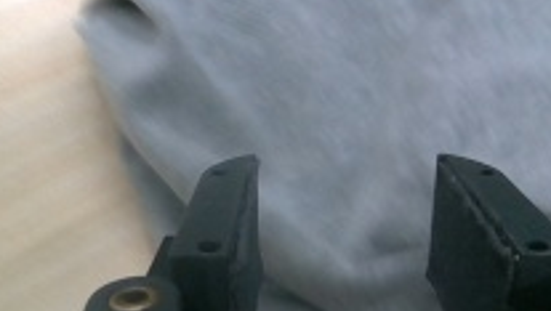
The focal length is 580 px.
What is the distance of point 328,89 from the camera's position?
0.157 m

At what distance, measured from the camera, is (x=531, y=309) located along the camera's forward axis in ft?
0.237

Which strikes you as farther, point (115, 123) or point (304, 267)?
point (115, 123)

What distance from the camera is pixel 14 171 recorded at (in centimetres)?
14.8

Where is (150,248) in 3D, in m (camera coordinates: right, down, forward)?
(-0.031, 0.023, 0.142)

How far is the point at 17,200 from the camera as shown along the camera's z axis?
144 millimetres

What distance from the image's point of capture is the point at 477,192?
0.287ft

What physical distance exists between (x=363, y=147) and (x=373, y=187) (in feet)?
0.046

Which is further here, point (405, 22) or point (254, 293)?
point (405, 22)

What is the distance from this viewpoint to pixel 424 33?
0.176 meters

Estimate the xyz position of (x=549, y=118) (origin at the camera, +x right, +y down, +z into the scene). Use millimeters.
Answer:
(81, -11, 169)

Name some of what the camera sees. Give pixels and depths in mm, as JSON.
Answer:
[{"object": "grey cloth", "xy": [525, 49], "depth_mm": 180}]

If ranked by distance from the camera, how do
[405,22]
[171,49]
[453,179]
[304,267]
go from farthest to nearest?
1. [405,22]
2. [171,49]
3. [304,267]
4. [453,179]

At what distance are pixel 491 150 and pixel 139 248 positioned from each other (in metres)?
0.098

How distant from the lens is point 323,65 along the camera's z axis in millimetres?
161

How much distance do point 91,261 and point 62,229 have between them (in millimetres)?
11

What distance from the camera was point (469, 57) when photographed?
0.174 meters

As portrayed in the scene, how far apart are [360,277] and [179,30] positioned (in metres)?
0.079
